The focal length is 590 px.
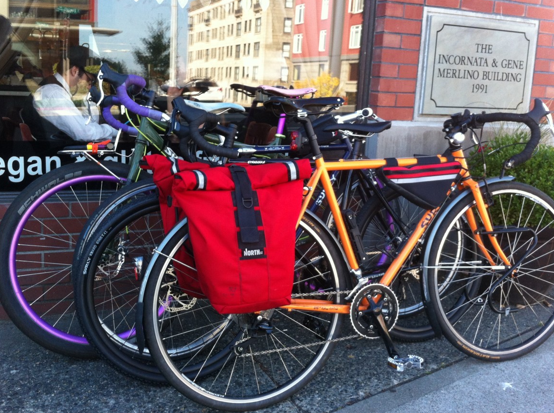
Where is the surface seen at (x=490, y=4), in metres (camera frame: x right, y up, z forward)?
(1.50, 1.43, 4.15)

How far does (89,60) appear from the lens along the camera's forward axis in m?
3.63

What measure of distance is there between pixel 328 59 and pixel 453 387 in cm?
233

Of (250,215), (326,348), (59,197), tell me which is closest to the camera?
(250,215)

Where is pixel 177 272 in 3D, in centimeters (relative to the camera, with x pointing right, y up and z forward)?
(-42, -28, 251)

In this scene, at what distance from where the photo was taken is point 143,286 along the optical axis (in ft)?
7.67

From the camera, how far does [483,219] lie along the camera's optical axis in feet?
9.73

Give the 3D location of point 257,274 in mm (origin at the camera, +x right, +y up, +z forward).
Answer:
(-78, -270, 2326)

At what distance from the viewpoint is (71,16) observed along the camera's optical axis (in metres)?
3.59

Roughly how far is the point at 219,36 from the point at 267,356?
6.97ft

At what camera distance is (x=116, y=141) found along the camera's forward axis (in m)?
2.92

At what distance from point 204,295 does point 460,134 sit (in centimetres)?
148

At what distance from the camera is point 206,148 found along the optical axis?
2.36 meters

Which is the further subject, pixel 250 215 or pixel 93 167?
pixel 93 167

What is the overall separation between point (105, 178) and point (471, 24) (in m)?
2.72

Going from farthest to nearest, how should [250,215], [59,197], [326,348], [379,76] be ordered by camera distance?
[379,76]
[59,197]
[326,348]
[250,215]

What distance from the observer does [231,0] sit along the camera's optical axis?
3.92 metres

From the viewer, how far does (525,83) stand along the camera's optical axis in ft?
14.4

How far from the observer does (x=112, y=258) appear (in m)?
2.82

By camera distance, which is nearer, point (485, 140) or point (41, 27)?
point (41, 27)

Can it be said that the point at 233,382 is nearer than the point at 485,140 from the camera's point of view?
Yes

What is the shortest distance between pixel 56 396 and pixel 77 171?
3.54ft

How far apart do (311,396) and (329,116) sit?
1377 mm
